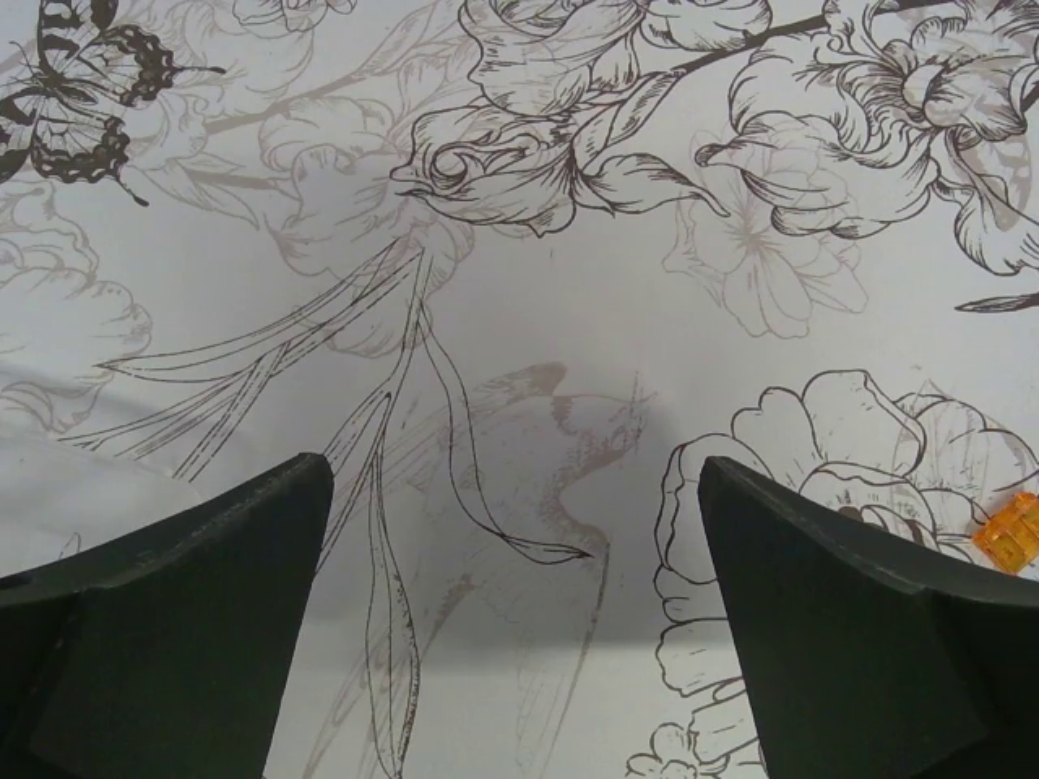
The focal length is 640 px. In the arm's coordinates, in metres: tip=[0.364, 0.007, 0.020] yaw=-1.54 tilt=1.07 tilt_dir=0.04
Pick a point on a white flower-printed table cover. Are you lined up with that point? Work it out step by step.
White flower-printed table cover: pixel (521, 258)
Going straight down, the gripper lands at: (497, 472)
Gap right in the picture ≈ 0.007 m
Gap up in the picture ≈ 0.058 m
Picture right, in the arm's axes = (cos(yaw), sin(yaw)) = (cos(-1.54), sin(-1.54)) = (0.031, -1.000)
Picture up, in the arm's axes = (-sin(yaw), cos(yaw)) = (1.000, 0.031)
Move = gap right · picture right + gap up · picture up = 0.007 · (0.031, -1.000) + 0.058 · (1.000, 0.031) = (0.058, -0.005) m
Goal = tip + move = (0.364, 0.007) + (0.058, -0.005) = (0.422, 0.002) m
Length of the move = √(0.058² + (-0.005)²) = 0.058 m
Lined up (within 0.02 m)? 0.058 ≥ 0.02, so no
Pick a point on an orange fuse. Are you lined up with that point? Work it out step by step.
Orange fuse: pixel (1008, 539)
Going straight down, the gripper lands at: (497, 472)
Gap right in the picture ≈ 0.129 m
Gap up in the picture ≈ -0.019 m
Picture right, in the arm's axes = (cos(yaw), sin(yaw)) = (cos(-1.54), sin(-1.54)) = (0.031, -1.000)
Picture up, in the arm's axes = (-sin(yaw), cos(yaw)) = (1.000, 0.031)
Move = gap right · picture right + gap up · picture up = 0.129 · (0.031, -1.000) + (-0.019) · (1.000, 0.031) = (-0.015, -0.130) m
Goal = tip + move = (0.364, 0.007) + (-0.015, -0.130) = (0.349, -0.123) m
Length of the move = √((-0.015)² + (-0.130)²) = 0.131 m
Lined up (within 0.02 m)? 0.131 ≥ 0.02, so no
